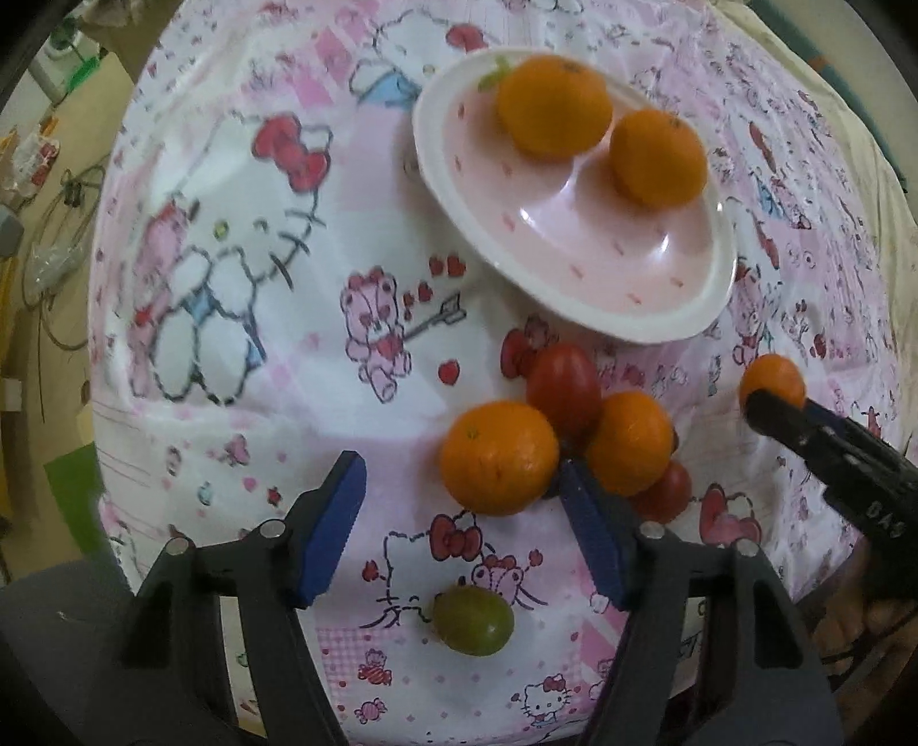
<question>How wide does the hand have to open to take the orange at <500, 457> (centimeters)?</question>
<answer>About 4.3 cm</answer>
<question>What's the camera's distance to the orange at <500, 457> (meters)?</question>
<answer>About 0.112 m</answer>
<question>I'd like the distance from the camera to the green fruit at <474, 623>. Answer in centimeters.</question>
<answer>About 10.6 cm</answer>
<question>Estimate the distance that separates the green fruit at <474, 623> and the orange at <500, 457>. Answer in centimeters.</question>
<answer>About 6.6 cm</answer>
